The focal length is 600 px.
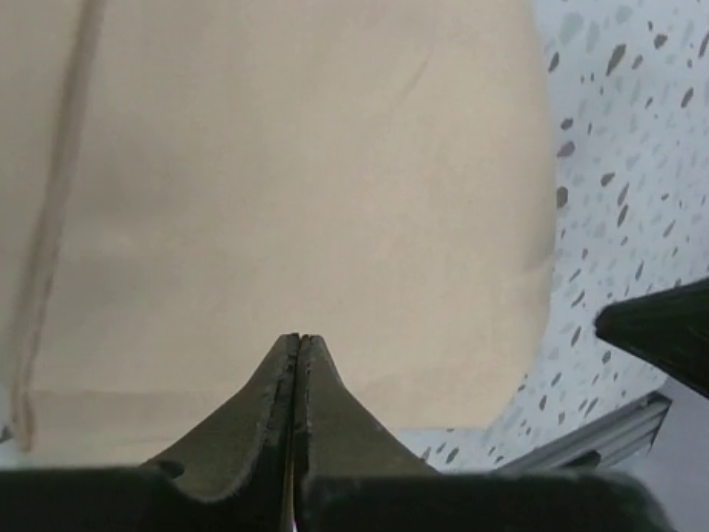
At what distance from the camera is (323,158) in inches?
8.41

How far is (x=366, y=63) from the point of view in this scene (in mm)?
213

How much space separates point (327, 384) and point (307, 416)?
0.016m

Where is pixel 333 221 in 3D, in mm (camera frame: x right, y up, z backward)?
(-8, 17, -227)

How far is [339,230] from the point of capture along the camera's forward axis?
23.1 cm

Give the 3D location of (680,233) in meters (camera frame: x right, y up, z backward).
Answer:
(0.341, 0.034, -0.633)

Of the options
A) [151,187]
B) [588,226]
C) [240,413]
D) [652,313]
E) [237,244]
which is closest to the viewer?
[240,413]

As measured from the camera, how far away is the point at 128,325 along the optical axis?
0.193 meters

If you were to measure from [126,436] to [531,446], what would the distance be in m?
0.492

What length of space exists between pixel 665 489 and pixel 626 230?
1.696ft

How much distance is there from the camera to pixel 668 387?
846 mm

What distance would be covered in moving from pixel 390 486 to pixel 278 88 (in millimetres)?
179

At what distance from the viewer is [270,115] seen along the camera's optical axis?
0.642 feet

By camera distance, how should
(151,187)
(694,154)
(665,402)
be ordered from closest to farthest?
(151,187) < (694,154) < (665,402)

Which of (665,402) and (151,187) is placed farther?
(665,402)

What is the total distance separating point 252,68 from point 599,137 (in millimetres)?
331

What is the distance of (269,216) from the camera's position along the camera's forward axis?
0.208m

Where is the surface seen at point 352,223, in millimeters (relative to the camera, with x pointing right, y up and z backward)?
(-1, 17, -234)

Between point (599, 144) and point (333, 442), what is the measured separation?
0.423 m

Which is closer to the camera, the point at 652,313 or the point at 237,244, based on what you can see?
the point at 237,244

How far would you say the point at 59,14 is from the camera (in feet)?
0.610

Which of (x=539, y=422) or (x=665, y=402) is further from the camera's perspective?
(x=665, y=402)

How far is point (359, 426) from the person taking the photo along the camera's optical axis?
0.090 metres
